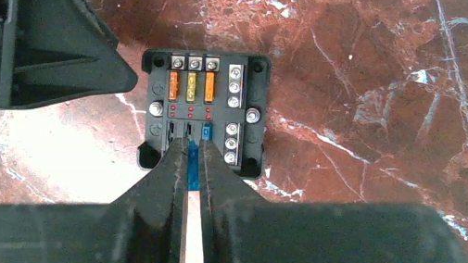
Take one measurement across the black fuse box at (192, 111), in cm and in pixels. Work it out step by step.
Physical size ≈ 8.4 cm
Opposite edges: (146, 109), (265, 116)
Apparent size = √((265 − 146)² + (116 − 109)²) = 119 px
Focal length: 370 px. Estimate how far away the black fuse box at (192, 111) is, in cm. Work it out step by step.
Distance from the camera = focal length × physical size / apparent size = 370 × 8.4 / 119 = 26.1 cm
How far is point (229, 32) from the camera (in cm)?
27.3
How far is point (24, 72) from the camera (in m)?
0.190
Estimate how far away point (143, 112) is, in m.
0.283
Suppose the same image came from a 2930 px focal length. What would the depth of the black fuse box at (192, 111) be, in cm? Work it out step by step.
Distance from the camera = focal length × physical size / apparent size = 2930 × 8.4 / 119 = 206.8 cm
